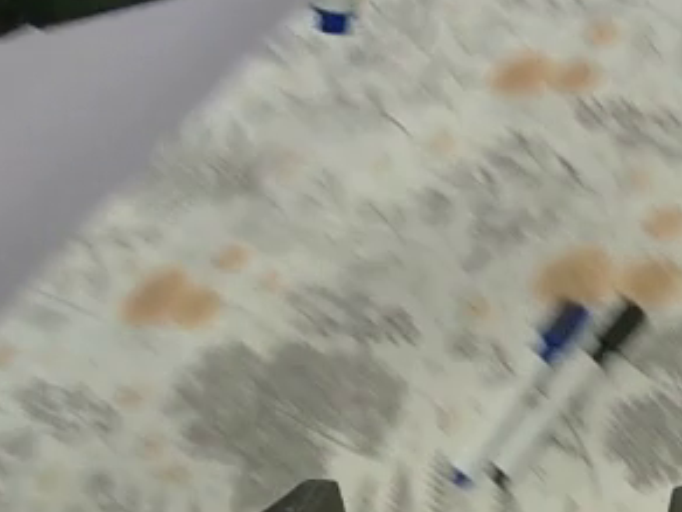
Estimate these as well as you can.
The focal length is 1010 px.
Guess how far the spot at (136, 190) is from the lens. Answer in inches.
Answer:
approx. 29.6 in
ok so the spot at (421, 393) and the spot at (304, 267), which one is further away from the camera in this shot
Answer:
the spot at (304, 267)
What is the depth value of the spot at (145, 232) (inches)?
Answer:
approx. 27.9 in
Which is further into the scene, the spot at (606, 190) or the spot at (1, 146)?
Answer:
the spot at (1, 146)
What distance separates the spot at (124, 277) from the camera (inches)?
Answer:
approx. 27.0 in
Find the distance between the spot at (124, 277) and the spot at (145, 232). Answer in inches.
Answer:
approx. 1.5 in
